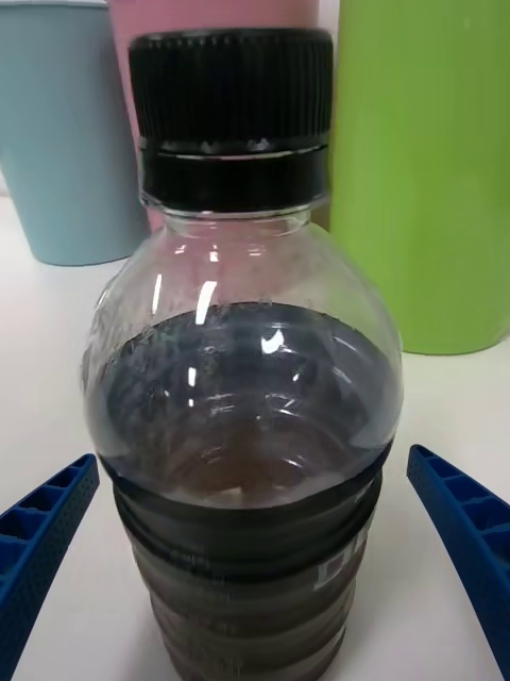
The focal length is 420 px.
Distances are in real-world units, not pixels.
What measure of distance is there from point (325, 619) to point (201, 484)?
0.212 ft

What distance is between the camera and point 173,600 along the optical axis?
9.8 cm

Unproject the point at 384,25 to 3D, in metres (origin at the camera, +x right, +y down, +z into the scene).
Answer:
(0.068, -0.164, 0.212)

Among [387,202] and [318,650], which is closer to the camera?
[318,650]

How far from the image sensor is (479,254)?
253mm

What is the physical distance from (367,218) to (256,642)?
9.47 inches

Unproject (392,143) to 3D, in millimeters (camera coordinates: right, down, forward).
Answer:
(81, -114, 236)

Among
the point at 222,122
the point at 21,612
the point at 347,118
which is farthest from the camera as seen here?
the point at 347,118

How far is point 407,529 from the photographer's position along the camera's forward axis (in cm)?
18.9

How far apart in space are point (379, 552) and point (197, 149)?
0.179 meters

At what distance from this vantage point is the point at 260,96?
65 mm

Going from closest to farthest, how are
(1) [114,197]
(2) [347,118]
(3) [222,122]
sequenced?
(3) [222,122]
(2) [347,118]
(1) [114,197]

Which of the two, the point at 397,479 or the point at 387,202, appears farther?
the point at 387,202

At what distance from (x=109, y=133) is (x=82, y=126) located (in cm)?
2.6

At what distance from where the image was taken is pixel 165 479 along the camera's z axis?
0.242 feet

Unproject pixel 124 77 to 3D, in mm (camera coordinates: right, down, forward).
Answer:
(-94, -200, 309)

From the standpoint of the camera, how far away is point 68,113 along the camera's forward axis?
1.201 ft

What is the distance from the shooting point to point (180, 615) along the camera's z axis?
0.102m

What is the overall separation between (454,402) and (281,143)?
0.233 meters

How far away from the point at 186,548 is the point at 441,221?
235 mm

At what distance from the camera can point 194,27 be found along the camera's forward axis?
25.8cm

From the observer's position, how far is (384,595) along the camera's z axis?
16.6cm

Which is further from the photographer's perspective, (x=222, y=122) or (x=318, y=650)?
(x=318, y=650)
